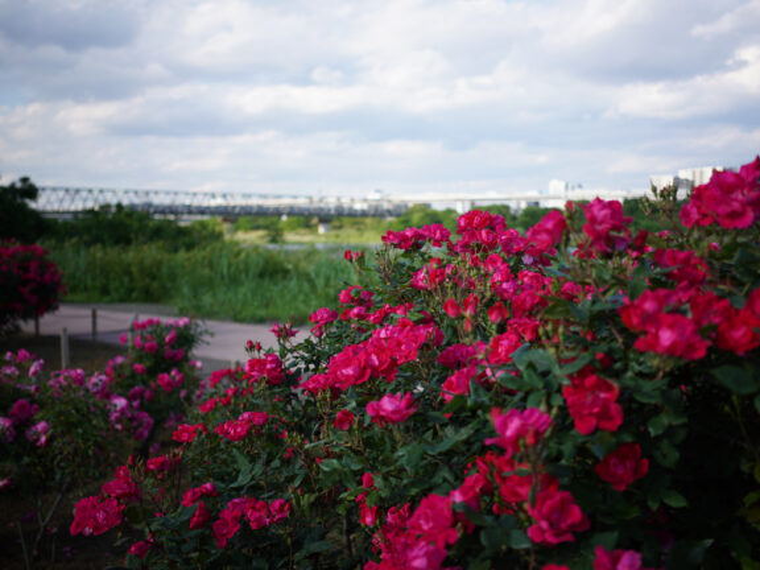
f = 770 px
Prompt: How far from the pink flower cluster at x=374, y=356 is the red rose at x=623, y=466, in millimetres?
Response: The pink flower cluster at x=374, y=356 lies at a distance from the red rose at x=623, y=466 of about 408 mm.

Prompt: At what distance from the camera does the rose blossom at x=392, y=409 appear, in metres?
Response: The rose blossom at x=392, y=409 has a depth from the camera of 1.077 m.

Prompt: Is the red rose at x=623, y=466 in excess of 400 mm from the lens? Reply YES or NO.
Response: YES

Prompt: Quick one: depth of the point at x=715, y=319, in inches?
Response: Looking through the camera, the point at x=715, y=319 is about 37.9 in away.

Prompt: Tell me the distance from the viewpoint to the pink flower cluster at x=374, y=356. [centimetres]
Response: From the lens, the pink flower cluster at x=374, y=356 is about 118.1 cm away.

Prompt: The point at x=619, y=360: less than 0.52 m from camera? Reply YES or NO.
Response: NO

